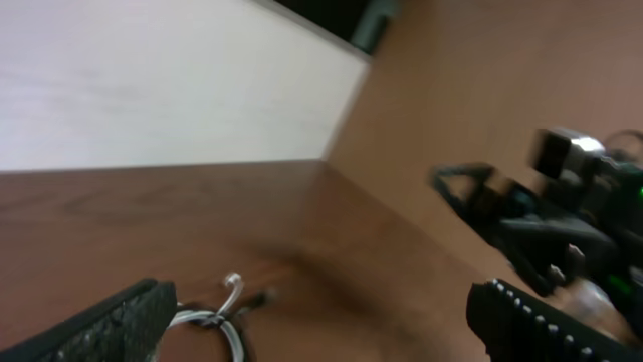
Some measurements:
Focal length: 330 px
In terms of distance from the camera, by what margin does pixel (279, 204) exceed pixel (56, 225) (m)? Tell me briefly. Answer: The depth gap between pixel (56, 225) and the farther pixel (279, 204) is 0.328 m.
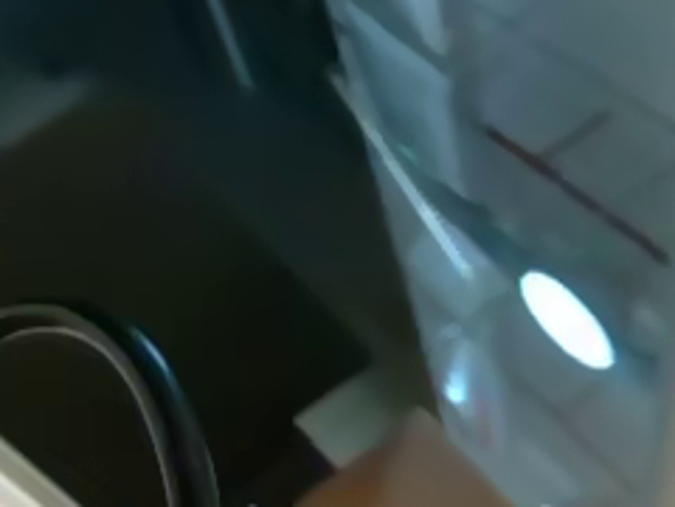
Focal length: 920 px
In terms of distance from the camera, by what margin does pixel (279, 392) exceed pixel (1, 460) (m)? Tell me briefly. Answer: The depth gap between pixel (1, 460) and the farther pixel (279, 392) is 0.338 m.
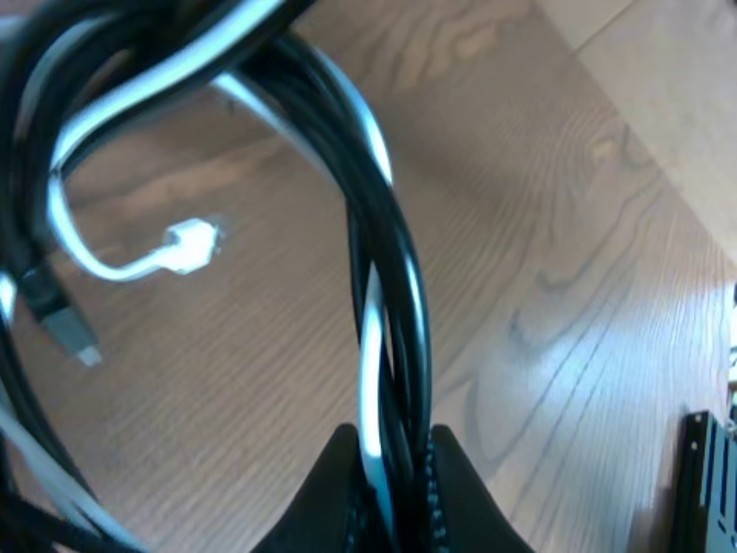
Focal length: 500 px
In terms of distance from the camera, by what margin does pixel (329, 351) exceed pixel (106, 297) (m)? Tell me briefly. Answer: The depth gap between pixel (106, 297) and the farther pixel (329, 351) is 0.050 m.
